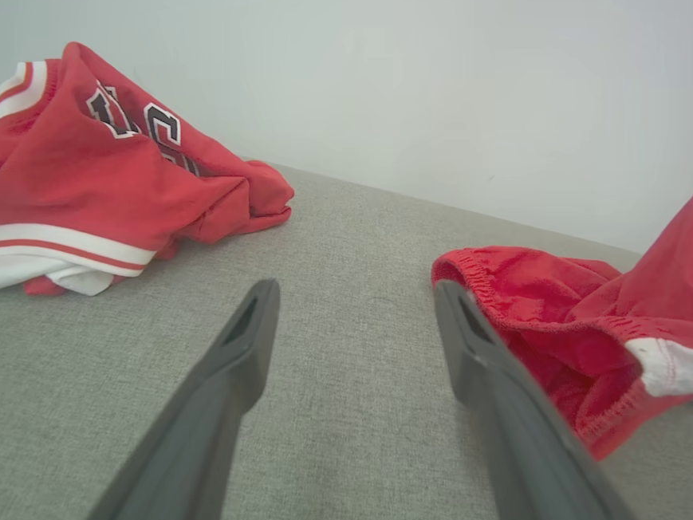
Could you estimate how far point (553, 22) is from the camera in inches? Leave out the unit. 21.9
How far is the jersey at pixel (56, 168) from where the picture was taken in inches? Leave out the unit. 8.0
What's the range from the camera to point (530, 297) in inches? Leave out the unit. 10.6
